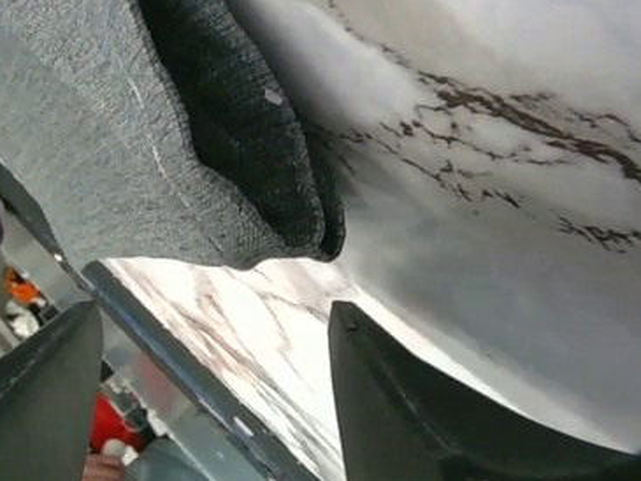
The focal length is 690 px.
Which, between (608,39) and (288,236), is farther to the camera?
(288,236)

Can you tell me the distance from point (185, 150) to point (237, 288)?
10.8 cm

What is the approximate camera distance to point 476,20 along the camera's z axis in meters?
0.085

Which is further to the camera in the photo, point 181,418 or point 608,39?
point 181,418

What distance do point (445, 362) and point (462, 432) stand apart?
7.8 centimetres

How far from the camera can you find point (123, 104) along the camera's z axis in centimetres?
15.7

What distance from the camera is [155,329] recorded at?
450mm

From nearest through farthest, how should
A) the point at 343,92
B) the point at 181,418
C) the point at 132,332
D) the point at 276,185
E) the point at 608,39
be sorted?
the point at 608,39 < the point at 343,92 < the point at 276,185 < the point at 132,332 < the point at 181,418

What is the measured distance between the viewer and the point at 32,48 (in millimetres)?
182

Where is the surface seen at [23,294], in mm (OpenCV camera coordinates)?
(-1034, 188, 2307)

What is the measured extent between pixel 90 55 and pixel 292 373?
0.146 meters

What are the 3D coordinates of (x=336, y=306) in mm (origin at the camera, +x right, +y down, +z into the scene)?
(3, 14, 147)

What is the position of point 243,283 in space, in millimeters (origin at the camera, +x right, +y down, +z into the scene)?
(-26, 14, 229)

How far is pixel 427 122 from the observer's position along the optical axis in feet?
0.345

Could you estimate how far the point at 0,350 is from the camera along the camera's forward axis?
2.242 metres

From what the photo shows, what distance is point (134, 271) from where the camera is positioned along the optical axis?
1.173 ft

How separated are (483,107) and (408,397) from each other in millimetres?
40

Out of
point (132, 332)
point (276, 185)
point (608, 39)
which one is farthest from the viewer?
point (132, 332)

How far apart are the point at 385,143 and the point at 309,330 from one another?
105 millimetres

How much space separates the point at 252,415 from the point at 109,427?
0.846 meters

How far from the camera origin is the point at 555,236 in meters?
0.102

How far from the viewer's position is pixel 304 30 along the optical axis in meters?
0.111
